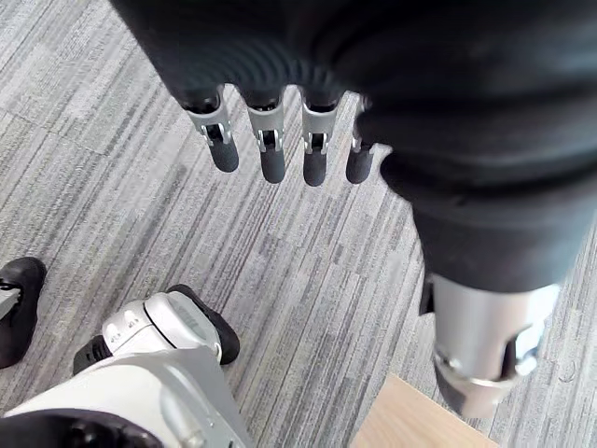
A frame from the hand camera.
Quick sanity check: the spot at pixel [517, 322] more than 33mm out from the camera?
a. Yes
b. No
a.
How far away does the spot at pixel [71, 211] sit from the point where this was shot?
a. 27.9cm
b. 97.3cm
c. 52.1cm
c.
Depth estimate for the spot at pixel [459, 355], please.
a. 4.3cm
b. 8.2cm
b.
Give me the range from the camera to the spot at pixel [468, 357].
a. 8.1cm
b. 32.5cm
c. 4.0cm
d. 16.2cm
a.
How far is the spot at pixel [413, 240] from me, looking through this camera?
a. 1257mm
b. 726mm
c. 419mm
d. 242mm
b.
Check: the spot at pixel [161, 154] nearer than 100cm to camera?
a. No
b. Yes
b.
